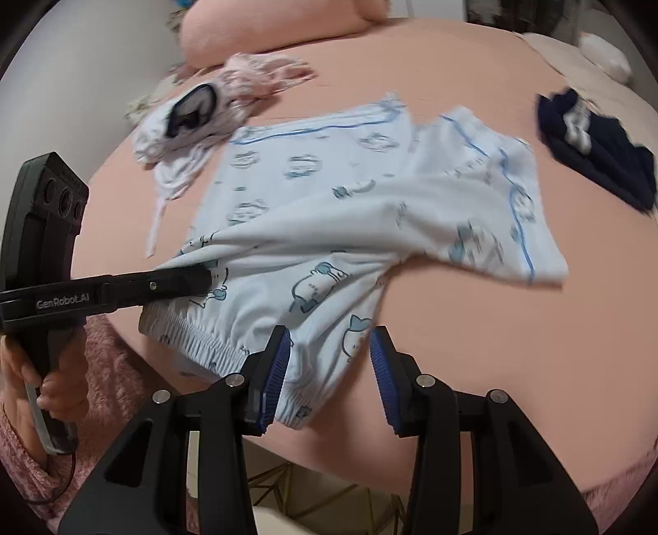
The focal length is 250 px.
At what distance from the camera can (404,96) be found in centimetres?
29.4

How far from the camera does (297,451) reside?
14.4 cm

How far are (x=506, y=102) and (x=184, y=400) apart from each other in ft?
1.56

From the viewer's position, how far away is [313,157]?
257 mm

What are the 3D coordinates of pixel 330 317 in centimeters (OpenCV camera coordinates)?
(0.1, 2.7, 15.4)

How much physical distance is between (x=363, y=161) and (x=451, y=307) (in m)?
0.16

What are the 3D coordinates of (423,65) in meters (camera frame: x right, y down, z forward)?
(0.185, -0.405, 0.345)

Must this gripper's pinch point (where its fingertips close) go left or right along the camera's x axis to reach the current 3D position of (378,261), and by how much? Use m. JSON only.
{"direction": "right", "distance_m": 0.033}

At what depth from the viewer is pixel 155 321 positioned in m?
0.14

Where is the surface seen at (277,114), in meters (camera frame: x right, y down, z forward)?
(-0.084, -0.259, 0.350)

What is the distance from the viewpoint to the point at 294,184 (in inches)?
9.58

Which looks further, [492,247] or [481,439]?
[492,247]

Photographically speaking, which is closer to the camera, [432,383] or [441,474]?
[441,474]

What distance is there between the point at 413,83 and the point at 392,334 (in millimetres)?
392

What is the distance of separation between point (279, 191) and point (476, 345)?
22.2 centimetres

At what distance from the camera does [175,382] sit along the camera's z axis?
18.4 cm

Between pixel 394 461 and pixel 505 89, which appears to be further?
pixel 505 89

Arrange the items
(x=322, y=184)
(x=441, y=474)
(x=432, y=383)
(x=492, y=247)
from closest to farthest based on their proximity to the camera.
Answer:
(x=441, y=474)
(x=432, y=383)
(x=492, y=247)
(x=322, y=184)

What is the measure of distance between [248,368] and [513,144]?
0.31m

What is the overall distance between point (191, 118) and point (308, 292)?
371 millimetres

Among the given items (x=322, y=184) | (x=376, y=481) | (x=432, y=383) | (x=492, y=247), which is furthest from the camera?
(x=322, y=184)

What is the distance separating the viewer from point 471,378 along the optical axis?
0.444 feet

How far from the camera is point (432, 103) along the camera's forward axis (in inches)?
10.77

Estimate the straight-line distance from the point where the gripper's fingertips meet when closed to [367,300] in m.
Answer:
0.05

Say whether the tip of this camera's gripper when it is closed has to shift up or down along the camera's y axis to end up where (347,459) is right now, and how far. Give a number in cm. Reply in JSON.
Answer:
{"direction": "down", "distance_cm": 8.8}

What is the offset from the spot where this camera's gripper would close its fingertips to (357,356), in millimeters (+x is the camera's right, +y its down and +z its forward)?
(18, 19, 33)

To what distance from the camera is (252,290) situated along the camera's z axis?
0.485ft
